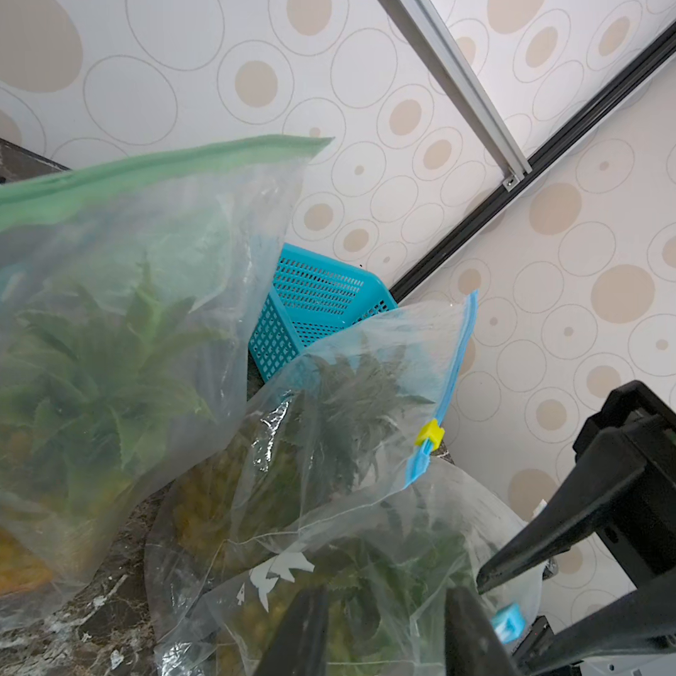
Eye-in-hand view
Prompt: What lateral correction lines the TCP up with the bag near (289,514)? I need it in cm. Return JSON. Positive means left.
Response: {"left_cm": 5.6}

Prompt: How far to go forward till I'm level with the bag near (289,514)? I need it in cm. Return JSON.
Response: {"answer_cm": 12.7}

